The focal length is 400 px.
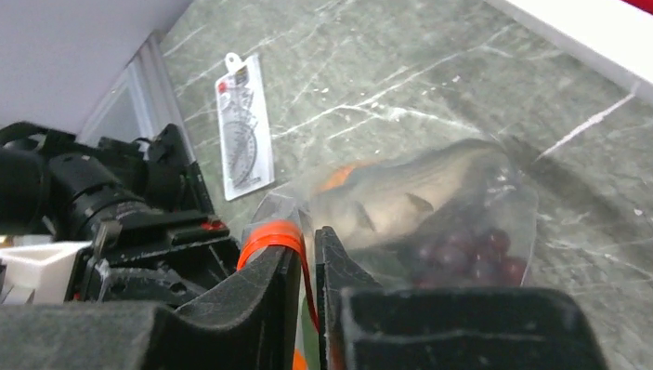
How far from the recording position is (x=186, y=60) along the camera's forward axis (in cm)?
61.0

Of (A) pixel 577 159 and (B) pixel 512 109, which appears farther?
(B) pixel 512 109

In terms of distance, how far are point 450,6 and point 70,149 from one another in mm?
356

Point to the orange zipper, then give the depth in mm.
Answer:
(267,238), 130 mm

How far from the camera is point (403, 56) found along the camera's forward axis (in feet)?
1.30

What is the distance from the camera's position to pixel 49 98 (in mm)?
682

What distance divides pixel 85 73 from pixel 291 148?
456 mm

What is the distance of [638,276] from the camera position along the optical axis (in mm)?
270

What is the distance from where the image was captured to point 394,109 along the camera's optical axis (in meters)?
0.39

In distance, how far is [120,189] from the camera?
0.28 m

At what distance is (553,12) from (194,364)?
214 mm

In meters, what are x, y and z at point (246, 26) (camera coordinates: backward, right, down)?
(-0.541, -0.108, -0.214)

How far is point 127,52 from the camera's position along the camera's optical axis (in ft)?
2.25

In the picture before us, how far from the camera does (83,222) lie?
25.4 centimetres

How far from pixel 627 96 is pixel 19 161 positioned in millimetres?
409

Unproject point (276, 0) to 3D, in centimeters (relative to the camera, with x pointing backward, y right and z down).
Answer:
(-51.5, -6.5, -23.7)

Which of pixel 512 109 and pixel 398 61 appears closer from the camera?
pixel 512 109

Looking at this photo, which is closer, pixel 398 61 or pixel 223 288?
pixel 223 288
